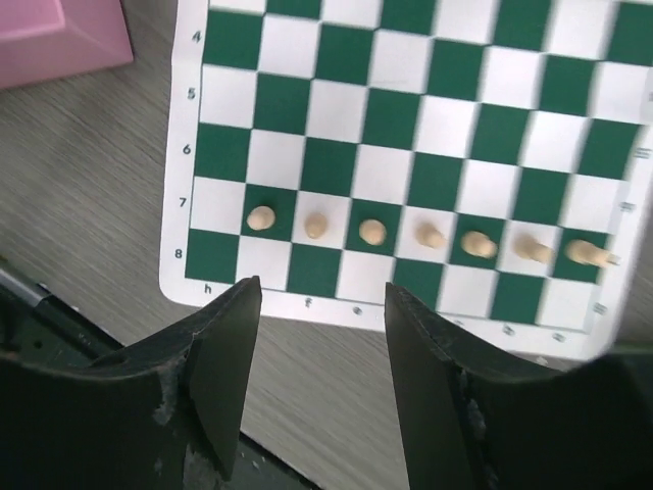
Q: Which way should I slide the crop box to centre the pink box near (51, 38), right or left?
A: Left.
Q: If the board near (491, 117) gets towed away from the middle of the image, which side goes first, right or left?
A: Right.
